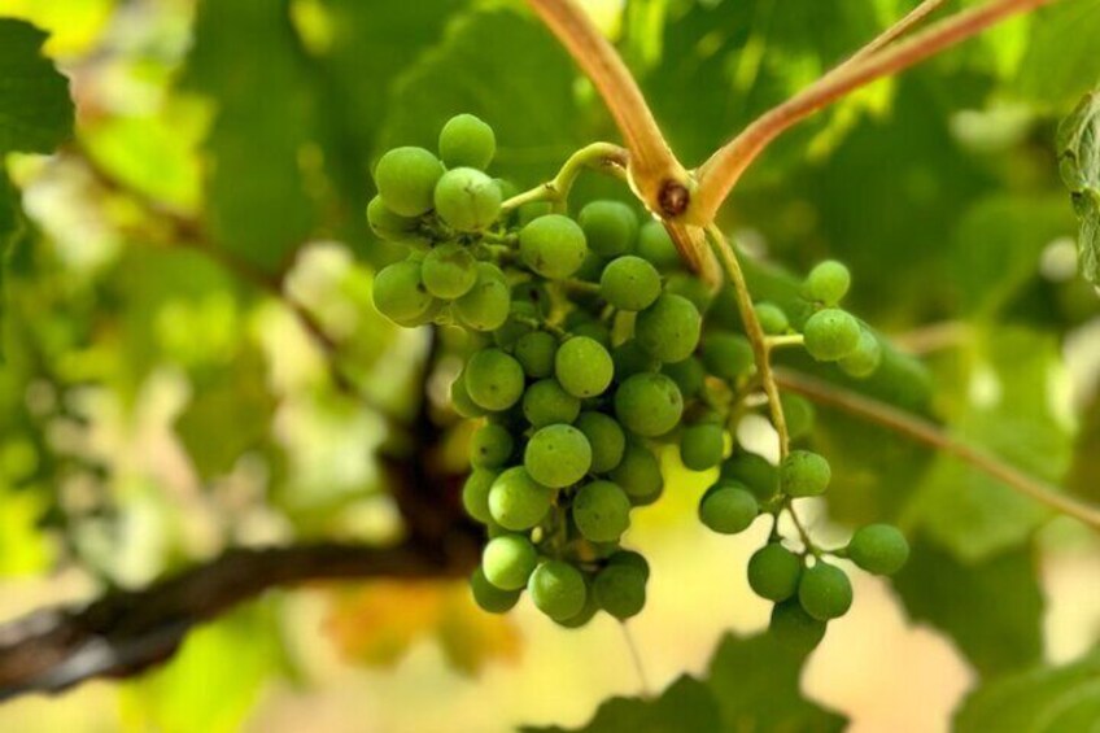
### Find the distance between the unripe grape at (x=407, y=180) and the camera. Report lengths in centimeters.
Approximately 32.5 cm.

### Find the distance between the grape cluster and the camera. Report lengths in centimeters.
Approximately 34.3 cm.

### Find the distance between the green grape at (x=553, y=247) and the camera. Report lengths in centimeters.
Approximately 33.6 cm.

